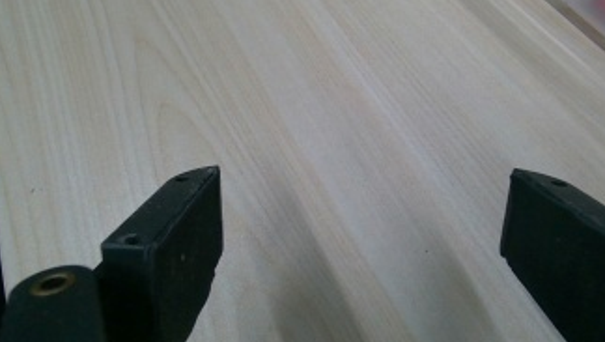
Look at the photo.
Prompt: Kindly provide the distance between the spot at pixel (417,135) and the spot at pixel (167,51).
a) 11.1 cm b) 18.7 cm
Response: a

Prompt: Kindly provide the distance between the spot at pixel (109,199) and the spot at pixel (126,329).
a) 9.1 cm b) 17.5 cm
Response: a

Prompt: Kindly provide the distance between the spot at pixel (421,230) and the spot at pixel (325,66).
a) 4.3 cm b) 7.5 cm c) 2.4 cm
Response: b

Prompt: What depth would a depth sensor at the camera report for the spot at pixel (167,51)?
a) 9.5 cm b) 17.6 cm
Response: b

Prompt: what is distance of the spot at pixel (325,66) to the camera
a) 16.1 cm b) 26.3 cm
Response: a

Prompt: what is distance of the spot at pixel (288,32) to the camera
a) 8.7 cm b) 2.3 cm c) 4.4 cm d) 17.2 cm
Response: d

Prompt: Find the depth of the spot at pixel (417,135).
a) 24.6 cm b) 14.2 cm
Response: b

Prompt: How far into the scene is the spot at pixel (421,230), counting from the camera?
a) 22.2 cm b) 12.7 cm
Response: b

